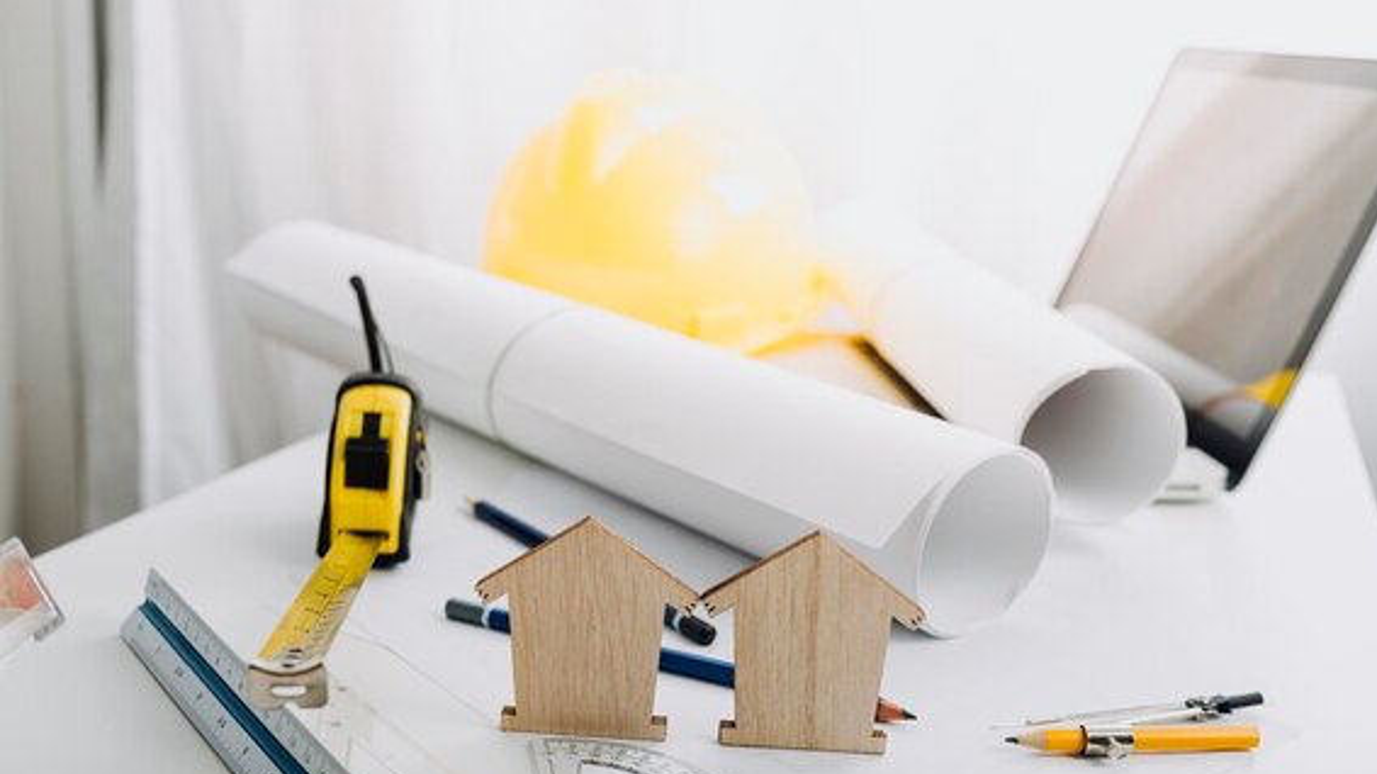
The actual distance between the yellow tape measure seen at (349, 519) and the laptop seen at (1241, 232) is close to 18.2 inches.
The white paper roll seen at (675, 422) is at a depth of 42.0 inches.
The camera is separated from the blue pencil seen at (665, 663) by 37.8 inches.
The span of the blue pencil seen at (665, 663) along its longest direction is 7.5 inches.
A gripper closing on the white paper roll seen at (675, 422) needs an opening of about 2.9 inches.
